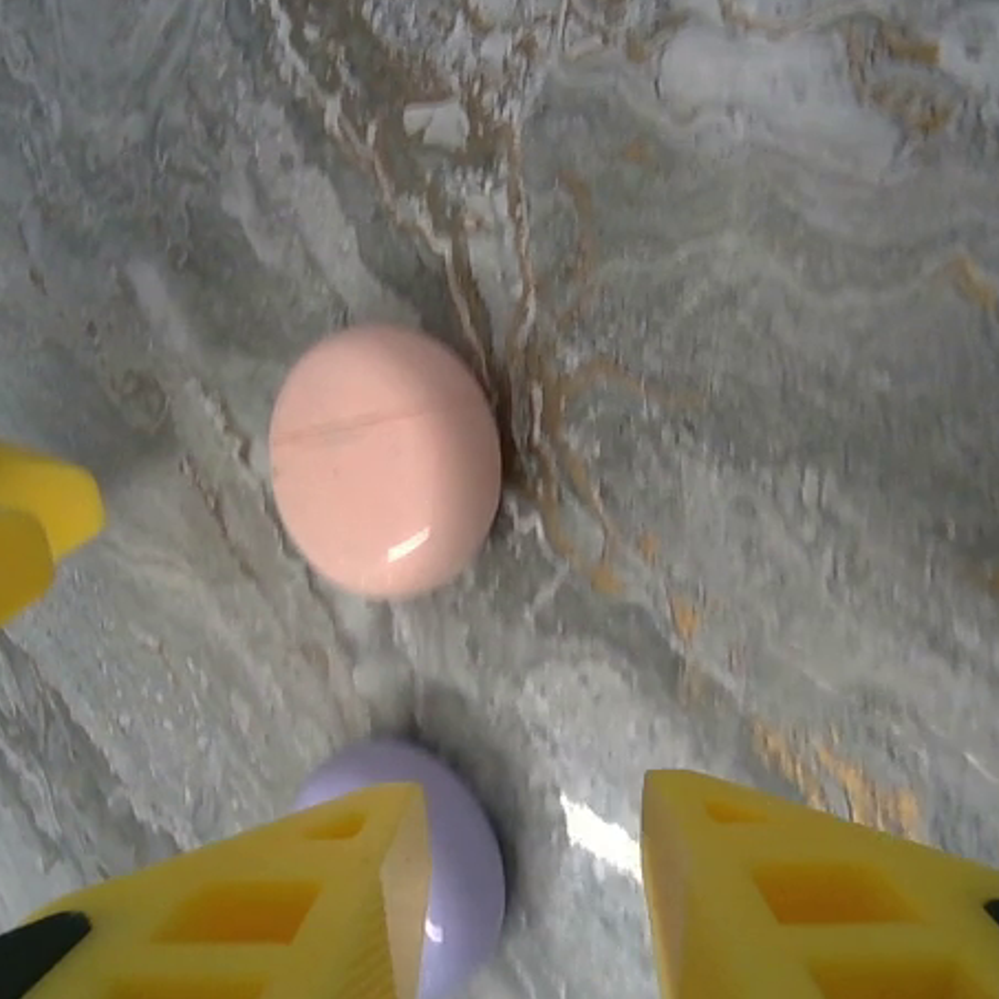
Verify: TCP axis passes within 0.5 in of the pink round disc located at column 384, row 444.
no
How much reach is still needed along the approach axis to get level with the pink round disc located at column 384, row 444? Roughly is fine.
0.07 m
